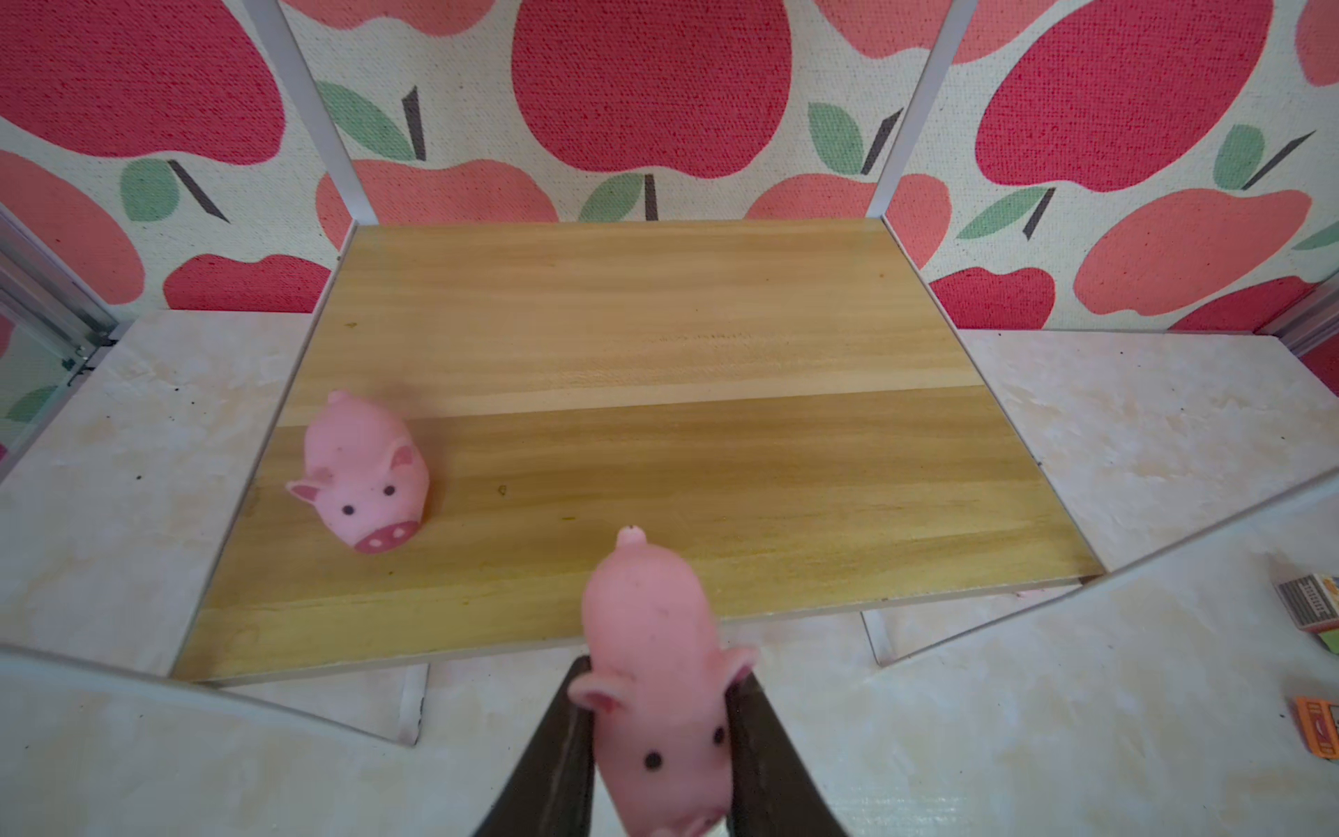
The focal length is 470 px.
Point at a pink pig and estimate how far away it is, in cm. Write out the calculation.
Location: (365, 486)
Endpoints: (305, 435), (422, 514)
Apparent size = √((422 - 305)² + (514 - 435)²) = 141 px
Real size ≈ 4.1 cm
Distance from the camera = focal length × real size / apparent size = 470 × 4.1 / 141 = 13.7 cm
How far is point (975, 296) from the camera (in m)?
0.473
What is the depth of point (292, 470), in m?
0.164
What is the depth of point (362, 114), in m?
0.321
